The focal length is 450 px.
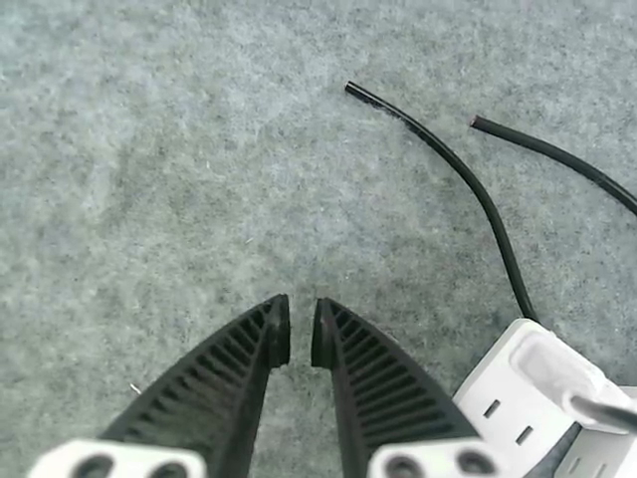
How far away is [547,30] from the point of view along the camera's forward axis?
8.37 inches

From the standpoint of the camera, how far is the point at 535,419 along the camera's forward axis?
0.153m

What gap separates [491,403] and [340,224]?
0.271ft

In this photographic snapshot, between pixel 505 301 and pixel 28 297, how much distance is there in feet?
0.560

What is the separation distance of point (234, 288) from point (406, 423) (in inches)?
3.54

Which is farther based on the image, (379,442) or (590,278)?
(590,278)

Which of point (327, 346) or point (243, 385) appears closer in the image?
point (243, 385)

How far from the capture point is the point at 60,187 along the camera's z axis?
0.507 ft

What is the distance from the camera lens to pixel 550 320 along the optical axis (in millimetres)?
181

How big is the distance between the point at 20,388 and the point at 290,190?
0.357ft

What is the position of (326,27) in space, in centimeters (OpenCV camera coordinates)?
(-0.1, -8.9, 18.9)

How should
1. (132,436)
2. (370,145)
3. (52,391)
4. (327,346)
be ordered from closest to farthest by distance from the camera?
(132,436) → (327,346) → (52,391) → (370,145)

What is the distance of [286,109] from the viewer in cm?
17.8

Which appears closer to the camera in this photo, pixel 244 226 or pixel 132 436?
pixel 132 436

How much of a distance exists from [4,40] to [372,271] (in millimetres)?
159

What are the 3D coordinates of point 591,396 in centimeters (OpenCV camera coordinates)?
(8.3, 5.0, 14.2)

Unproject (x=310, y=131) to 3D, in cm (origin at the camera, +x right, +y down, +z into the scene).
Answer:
(-0.8, -4.3, 17.8)

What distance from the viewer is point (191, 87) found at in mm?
172

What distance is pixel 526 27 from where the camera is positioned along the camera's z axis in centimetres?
21.0

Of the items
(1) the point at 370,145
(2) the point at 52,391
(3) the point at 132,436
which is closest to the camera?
(3) the point at 132,436

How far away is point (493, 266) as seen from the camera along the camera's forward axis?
18.1 cm

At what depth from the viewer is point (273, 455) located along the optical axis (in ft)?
0.493
